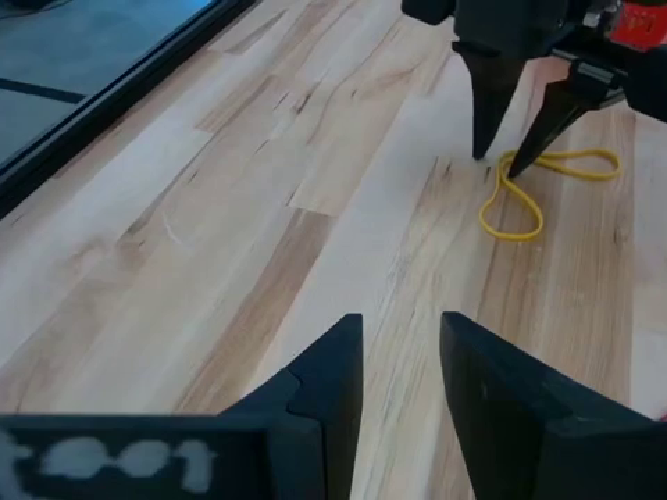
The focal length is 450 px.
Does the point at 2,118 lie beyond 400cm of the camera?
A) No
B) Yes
A
